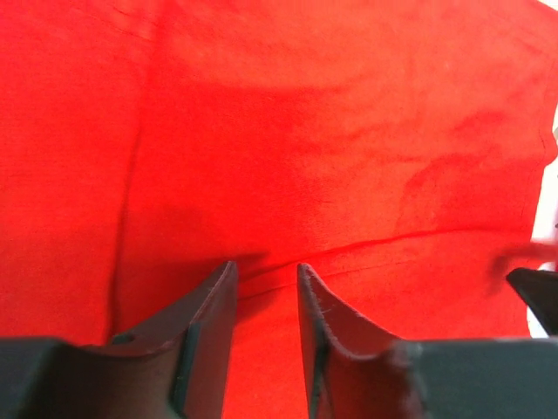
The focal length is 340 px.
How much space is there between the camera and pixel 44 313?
0.387 ft

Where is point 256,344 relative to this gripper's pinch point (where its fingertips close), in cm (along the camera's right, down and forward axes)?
(-0.6, 4.2, 2.3)

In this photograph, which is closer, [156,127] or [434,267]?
[156,127]

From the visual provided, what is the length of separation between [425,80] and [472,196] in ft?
0.321

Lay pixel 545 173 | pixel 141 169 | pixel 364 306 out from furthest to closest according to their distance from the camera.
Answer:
pixel 545 173 → pixel 364 306 → pixel 141 169

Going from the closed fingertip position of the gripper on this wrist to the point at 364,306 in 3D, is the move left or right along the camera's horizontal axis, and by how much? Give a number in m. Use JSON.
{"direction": "right", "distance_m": 0.057}

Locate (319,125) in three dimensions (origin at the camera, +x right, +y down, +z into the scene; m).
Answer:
(0.017, -0.043, 0.169)

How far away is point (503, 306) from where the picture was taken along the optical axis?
30.6cm

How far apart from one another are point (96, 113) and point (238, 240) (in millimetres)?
76

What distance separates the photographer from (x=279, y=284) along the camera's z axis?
0.172m

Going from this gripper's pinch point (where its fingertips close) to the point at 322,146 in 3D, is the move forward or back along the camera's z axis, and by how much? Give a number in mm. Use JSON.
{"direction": "forward", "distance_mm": 23}

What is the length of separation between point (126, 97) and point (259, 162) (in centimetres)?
5.9

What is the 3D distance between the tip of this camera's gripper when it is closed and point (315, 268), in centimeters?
4.3

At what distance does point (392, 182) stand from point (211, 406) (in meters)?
0.156

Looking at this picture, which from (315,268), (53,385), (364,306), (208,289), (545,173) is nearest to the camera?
(53,385)

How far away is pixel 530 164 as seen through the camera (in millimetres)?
289

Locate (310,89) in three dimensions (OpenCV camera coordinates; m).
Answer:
(0.013, -0.059, 0.163)

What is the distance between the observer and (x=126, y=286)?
13.2 cm

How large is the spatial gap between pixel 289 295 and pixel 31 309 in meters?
0.109

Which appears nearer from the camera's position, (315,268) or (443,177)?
(315,268)

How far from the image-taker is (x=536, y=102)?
0.280 metres

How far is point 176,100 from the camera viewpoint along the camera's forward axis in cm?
13.2

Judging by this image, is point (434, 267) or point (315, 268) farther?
point (434, 267)

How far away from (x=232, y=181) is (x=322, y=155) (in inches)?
1.98

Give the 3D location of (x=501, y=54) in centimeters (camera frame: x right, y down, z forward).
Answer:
(15.6, -11.4, 24.2)

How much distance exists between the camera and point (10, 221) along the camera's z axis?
0.358 ft

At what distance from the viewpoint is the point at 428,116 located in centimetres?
21.0
